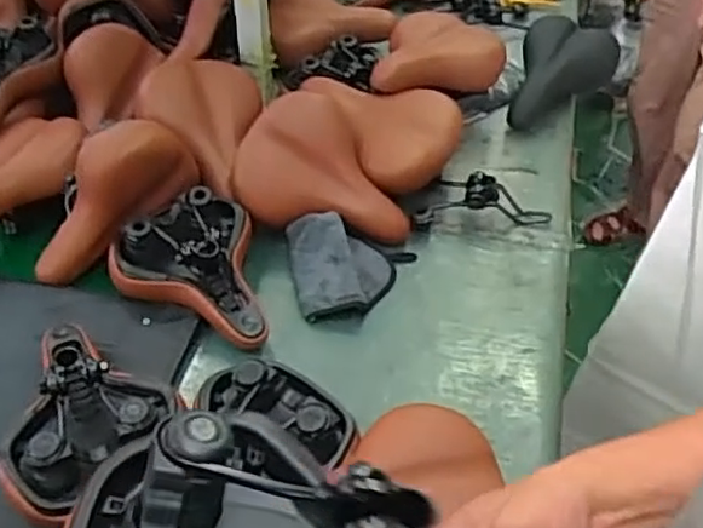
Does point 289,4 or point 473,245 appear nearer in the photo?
point 473,245

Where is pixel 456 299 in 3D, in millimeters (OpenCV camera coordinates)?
(136, 46, 1037)

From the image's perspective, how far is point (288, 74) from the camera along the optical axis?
1.349m

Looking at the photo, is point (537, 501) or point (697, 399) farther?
point (697, 399)

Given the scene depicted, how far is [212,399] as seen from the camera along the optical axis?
865 mm

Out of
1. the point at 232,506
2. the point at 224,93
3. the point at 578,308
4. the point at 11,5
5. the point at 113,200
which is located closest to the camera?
the point at 232,506

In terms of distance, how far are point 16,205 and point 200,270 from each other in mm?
300

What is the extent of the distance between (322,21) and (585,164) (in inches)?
49.13

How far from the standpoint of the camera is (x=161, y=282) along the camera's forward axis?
3.262 feet

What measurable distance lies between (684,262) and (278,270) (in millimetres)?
519

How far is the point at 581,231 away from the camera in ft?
6.765

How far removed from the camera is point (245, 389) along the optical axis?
83.7 centimetres

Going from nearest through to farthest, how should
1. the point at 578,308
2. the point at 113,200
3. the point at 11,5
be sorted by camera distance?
the point at 113,200 < the point at 11,5 < the point at 578,308

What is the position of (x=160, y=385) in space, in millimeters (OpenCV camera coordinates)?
(-206, 131, 858)

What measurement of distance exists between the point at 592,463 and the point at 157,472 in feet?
0.806

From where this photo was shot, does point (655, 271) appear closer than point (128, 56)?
Yes

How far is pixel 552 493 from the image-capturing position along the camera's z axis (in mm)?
440

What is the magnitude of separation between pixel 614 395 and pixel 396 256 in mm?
429

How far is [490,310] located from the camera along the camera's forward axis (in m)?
1.024

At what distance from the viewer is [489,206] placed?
1135mm

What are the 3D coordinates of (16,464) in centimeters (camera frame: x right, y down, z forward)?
(-33.2, 19.8, 78.4)

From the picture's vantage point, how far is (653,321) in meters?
1.101

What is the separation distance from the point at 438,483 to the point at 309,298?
34.8cm
